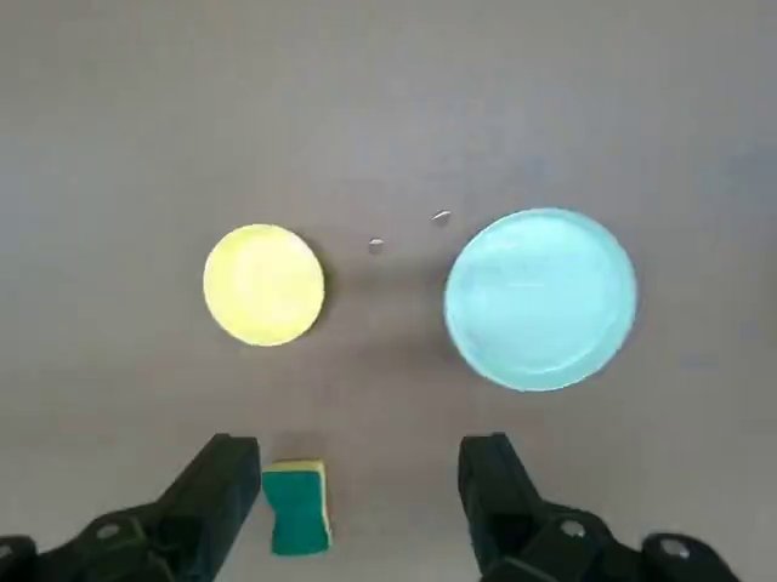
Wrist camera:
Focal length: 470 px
Question: How long does the sponge at (x=299, y=506) measure from end to end?
A) 72 millimeters
B) 109 millimeters
Answer: B) 109 millimeters

Question: How wide does the hand have to open to take the sponge at (x=299, y=506)?
A) 61 millimeters
B) 86 millimeters
C) 122 millimeters
Answer: A) 61 millimeters

Question: how wide the mint IKEA plate at (x=540, y=298) is?
A) 318 millimeters
B) 187 millimeters
Answer: B) 187 millimeters

Question: What's the camera's distance to the small yellow dish at (x=264, y=284)?
A) 230 millimeters
B) 492 millimeters
Answer: B) 492 millimeters

